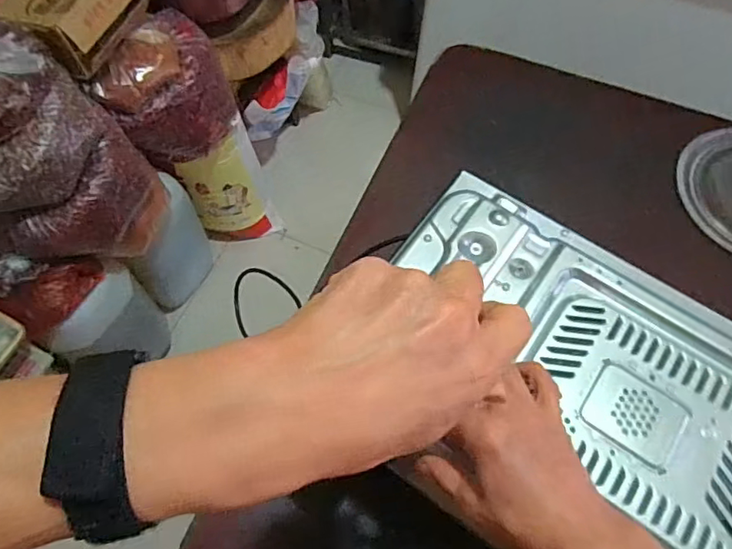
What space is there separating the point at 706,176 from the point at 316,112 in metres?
1.256

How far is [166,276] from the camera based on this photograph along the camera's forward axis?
1355 millimetres

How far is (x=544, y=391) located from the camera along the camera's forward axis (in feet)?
1.446

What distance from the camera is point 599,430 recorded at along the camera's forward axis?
0.469m

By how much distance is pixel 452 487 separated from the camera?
0.421 metres

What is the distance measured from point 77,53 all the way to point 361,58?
45.41 inches

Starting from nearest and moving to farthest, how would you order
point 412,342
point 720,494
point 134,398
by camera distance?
point 134,398 < point 412,342 < point 720,494

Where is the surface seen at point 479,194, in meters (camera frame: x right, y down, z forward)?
(0.111, -0.081, 0.563)

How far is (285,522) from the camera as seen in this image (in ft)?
2.156

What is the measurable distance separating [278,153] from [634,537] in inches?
65.47

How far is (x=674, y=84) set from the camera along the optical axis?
1.337 m

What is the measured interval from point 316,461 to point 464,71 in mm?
866

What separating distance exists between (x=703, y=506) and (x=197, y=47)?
1138mm

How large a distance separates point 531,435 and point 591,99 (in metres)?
0.746

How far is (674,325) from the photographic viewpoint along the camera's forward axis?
510mm

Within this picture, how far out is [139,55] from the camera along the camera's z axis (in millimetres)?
1059

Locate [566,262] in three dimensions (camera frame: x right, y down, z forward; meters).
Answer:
(0.184, -0.012, 0.532)

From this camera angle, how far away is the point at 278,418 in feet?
0.678

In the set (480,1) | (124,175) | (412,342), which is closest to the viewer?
(412,342)

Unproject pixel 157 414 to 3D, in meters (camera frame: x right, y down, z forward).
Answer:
(-0.074, 0.049, 0.194)

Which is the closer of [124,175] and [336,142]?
[124,175]

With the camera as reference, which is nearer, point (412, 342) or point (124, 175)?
point (412, 342)

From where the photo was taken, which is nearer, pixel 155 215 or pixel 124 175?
pixel 124 175
